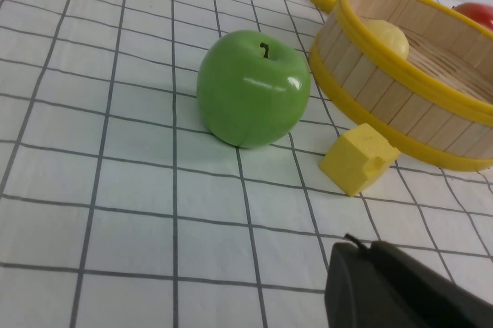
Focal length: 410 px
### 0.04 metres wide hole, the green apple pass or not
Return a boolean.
false

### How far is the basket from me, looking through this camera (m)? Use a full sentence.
The basket sits 0.331 metres from the camera.

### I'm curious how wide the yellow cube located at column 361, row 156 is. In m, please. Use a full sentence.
The estimated width of the yellow cube located at column 361, row 156 is 0.048 metres.

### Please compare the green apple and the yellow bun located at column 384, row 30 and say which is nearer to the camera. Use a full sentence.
Weighing the green apple against the yellow bun located at column 384, row 30 for camera distance, the nearer is the green apple.

